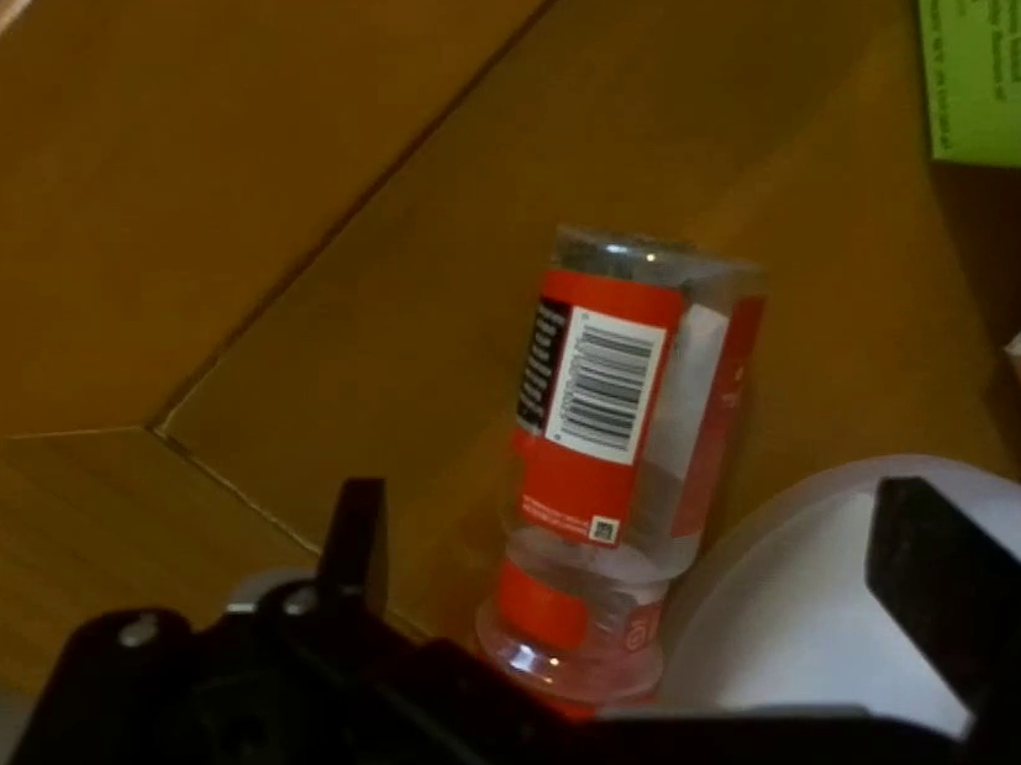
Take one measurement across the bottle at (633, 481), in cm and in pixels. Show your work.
Physical span ≈ 5.0 cm
Opposite edges: (512, 449), (709, 502)
Apparent span = √((709 − 512)² + (502 − 449)²) = 204 px
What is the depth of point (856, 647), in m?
0.215
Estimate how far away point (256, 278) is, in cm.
22.7
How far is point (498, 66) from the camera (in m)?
0.226
